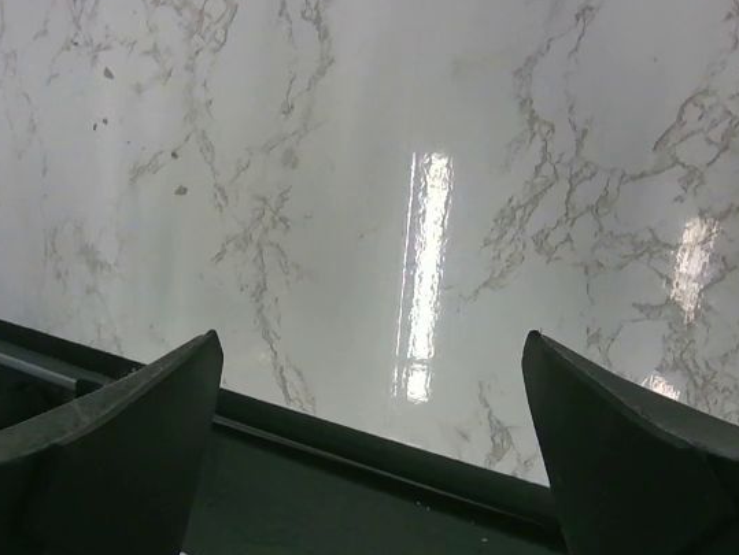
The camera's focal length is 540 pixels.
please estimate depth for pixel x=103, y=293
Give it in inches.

16.9

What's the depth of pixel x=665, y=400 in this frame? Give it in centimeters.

9.6

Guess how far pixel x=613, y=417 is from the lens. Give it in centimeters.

9.3

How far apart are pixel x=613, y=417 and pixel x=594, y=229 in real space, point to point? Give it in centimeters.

19.6

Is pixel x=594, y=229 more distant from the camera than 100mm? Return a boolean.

True

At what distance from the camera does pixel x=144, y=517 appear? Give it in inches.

4.0

